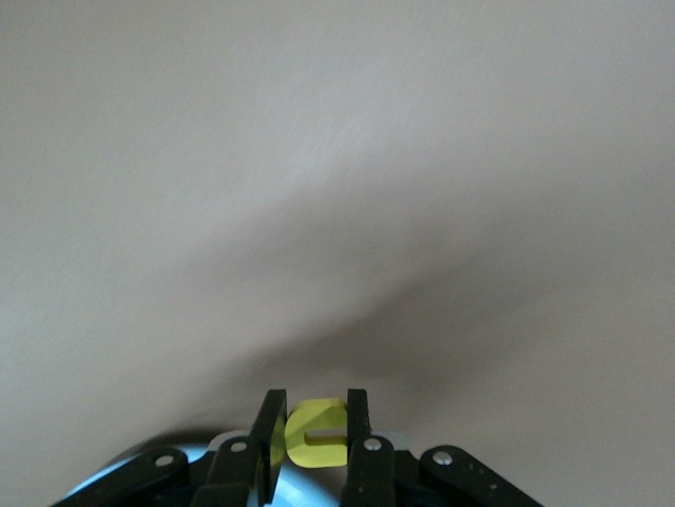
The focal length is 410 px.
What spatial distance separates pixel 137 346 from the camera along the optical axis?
0.23 metres

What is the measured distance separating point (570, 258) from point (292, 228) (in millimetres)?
147

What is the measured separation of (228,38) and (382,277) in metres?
0.14

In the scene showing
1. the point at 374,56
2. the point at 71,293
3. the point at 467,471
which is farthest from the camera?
the point at 71,293

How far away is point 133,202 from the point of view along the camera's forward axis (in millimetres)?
211

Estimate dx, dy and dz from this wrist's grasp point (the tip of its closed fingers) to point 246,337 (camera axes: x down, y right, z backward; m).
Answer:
(-0.019, -0.041, -0.059)

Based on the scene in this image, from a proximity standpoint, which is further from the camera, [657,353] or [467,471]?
[657,353]

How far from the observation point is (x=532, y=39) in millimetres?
197

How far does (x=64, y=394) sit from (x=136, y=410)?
1.63 inches

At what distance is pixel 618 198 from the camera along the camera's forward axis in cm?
20.9

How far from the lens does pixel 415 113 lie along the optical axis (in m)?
0.20

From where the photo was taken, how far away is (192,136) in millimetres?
205

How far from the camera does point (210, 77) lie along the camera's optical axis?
0.657 ft

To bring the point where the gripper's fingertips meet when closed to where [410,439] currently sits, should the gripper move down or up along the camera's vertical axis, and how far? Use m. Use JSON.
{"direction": "down", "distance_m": 0.042}

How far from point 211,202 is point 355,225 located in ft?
0.25

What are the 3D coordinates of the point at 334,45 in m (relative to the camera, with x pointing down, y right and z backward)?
(-0.103, -0.003, -0.198)

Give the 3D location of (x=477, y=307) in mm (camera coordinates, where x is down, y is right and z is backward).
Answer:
(27, 73, -219)

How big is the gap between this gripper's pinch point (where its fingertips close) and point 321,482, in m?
0.10

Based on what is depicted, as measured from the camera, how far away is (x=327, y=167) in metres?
0.21

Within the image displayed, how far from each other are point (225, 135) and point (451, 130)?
0.373 ft

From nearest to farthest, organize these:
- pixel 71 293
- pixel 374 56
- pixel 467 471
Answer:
pixel 467 471
pixel 374 56
pixel 71 293

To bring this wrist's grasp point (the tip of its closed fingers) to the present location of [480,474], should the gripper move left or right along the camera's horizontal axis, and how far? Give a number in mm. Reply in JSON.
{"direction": "right", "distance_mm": 46}

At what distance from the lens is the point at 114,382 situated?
0.750ft

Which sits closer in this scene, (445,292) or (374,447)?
(374,447)

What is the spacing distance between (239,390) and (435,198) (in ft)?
0.49

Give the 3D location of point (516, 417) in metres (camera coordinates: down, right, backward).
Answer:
(0.090, 0.099, -0.230)

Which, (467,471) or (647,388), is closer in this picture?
(467,471)
